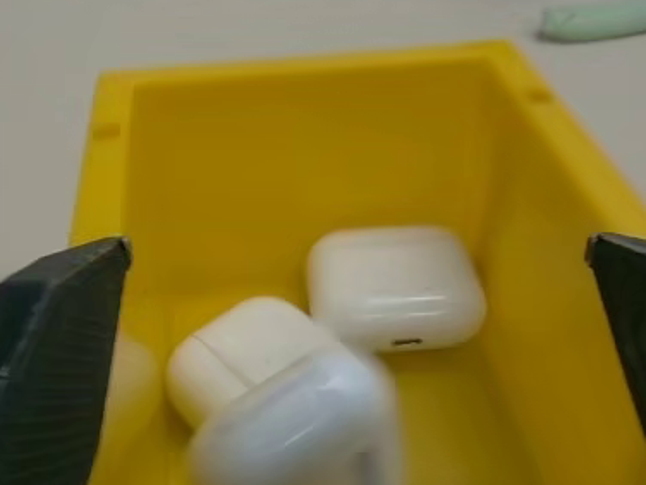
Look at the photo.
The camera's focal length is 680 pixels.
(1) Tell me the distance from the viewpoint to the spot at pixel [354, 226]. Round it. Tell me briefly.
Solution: Somewhere near 0.23 m.
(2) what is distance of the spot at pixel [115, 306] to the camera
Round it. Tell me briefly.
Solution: Its depth is about 0.10 m.
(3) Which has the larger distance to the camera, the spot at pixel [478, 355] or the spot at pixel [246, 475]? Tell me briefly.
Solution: The spot at pixel [478, 355] is further away.
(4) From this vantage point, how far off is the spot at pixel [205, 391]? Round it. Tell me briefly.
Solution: About 0.19 m.
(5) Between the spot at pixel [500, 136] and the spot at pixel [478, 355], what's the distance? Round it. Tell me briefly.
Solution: I get 0.07 m.
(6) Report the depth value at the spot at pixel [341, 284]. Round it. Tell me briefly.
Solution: Estimated at 0.21 m.
